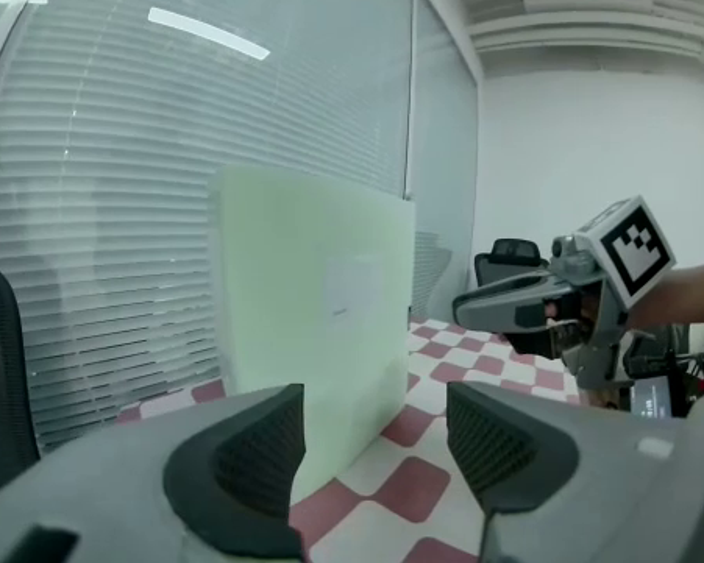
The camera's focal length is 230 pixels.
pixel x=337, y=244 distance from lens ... 199mm
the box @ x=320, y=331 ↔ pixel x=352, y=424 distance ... 137mm
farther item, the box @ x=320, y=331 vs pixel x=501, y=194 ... pixel x=501, y=194
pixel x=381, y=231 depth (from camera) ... 244mm
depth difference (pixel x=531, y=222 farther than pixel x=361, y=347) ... 1195mm
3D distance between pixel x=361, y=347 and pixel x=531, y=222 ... 1859mm
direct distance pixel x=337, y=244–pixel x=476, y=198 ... 1848mm
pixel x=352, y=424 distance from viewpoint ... 251mm
